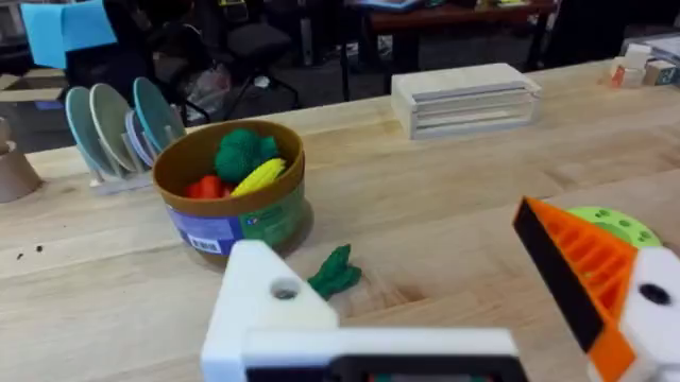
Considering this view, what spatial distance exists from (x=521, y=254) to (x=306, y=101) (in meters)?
2.476

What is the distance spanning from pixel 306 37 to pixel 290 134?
2.998 meters

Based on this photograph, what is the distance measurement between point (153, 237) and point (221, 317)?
31.9 cm

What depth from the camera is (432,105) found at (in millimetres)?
536

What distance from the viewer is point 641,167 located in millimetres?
464

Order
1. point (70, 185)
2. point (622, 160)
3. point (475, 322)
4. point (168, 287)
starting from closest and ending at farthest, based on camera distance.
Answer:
point (475, 322)
point (168, 287)
point (622, 160)
point (70, 185)

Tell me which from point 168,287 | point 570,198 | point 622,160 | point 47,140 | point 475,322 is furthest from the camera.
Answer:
point 47,140

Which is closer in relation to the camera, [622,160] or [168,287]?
[168,287]

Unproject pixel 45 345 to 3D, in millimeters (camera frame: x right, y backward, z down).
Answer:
(-249, -330, 129)

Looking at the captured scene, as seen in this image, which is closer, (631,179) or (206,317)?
(206,317)

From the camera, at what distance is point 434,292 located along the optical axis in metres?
0.345

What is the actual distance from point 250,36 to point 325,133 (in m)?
2.036

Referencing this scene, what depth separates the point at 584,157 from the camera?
48.7 centimetres

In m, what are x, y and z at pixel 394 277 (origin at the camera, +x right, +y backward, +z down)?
(0.054, -0.361, 0.077)

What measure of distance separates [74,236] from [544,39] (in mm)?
3056

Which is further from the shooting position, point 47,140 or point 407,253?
point 47,140

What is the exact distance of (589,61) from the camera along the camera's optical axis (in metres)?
2.356

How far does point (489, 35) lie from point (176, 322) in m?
3.724

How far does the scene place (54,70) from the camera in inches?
102.59

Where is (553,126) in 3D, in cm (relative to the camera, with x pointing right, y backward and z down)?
(30.7, -54.9, -9.7)

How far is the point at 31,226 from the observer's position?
1.492ft

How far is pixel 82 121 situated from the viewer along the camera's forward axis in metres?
0.443

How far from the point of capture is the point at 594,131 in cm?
53.4
